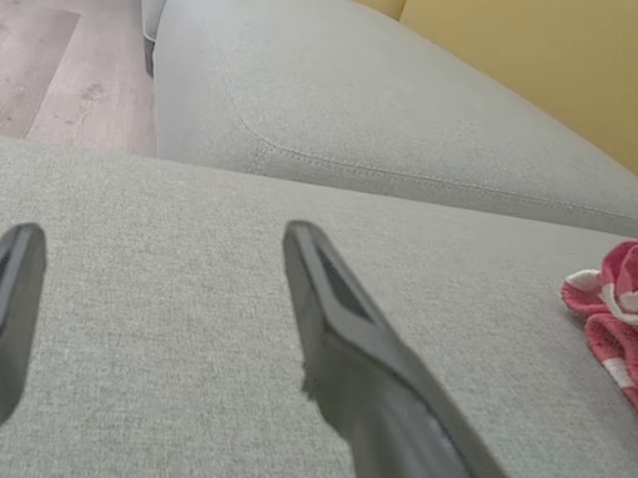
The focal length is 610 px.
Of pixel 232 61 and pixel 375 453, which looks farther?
pixel 232 61

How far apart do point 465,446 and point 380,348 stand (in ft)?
0.051

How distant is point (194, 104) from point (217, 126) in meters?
0.134

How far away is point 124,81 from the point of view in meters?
1.599

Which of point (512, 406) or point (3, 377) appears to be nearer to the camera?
point (3, 377)

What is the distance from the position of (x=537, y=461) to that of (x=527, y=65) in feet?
3.386

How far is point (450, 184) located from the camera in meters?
0.672

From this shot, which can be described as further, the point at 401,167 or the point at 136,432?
the point at 401,167

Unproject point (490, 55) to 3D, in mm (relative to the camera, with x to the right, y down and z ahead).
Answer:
(325, -361, 1283)

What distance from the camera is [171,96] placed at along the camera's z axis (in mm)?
986

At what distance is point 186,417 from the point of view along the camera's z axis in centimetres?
21.7

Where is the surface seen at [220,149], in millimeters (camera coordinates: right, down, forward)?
(-106, -98, 660)

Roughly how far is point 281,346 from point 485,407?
0.086 m

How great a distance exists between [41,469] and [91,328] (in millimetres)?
67

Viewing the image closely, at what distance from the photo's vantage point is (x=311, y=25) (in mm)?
1060

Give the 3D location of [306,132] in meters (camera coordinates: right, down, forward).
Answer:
(-0.013, -0.110, 0.642)

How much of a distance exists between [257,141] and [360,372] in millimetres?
563

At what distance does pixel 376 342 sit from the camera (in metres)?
0.084

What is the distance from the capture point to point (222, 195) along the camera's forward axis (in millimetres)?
385

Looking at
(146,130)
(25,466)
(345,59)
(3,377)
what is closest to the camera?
(3,377)

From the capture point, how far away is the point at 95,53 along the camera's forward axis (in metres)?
1.742

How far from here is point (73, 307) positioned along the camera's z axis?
241mm

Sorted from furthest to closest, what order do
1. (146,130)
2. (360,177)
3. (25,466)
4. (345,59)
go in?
(146,130) → (345,59) → (360,177) → (25,466)
